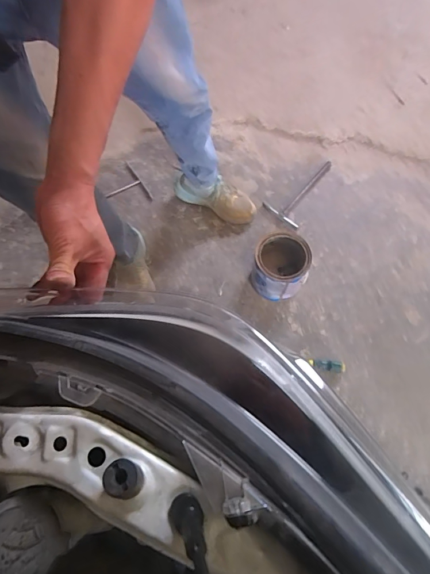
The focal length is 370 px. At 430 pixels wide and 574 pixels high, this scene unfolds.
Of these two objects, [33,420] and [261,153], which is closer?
[33,420]

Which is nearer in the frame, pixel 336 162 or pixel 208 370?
pixel 208 370

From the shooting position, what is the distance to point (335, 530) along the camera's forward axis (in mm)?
212

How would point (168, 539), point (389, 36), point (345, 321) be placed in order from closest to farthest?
point (168, 539)
point (345, 321)
point (389, 36)

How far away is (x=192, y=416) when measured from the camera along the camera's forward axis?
0.262 m

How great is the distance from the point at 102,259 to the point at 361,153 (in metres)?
1.330

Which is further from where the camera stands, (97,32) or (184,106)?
(184,106)

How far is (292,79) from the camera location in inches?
62.74

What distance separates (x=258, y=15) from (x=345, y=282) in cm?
143.3

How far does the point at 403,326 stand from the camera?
111.7 centimetres

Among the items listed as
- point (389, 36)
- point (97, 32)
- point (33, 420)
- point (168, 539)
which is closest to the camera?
point (168, 539)

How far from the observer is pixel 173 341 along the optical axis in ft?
1.034

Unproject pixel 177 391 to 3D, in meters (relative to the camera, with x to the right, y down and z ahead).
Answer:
(-0.027, 0.077, 0.271)

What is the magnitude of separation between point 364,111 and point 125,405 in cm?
158.2

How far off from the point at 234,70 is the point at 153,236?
35.49 inches

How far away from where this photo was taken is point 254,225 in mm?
1280

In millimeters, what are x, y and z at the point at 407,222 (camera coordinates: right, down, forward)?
(664, -223, 1272)

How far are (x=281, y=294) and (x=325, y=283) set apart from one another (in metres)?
0.167

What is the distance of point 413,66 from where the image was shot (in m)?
1.588

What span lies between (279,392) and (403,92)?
1699 mm

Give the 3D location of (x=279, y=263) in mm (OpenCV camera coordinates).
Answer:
(204, -73, 1163)

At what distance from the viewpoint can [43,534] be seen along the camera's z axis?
0.826 ft

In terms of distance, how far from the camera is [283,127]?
1.459m
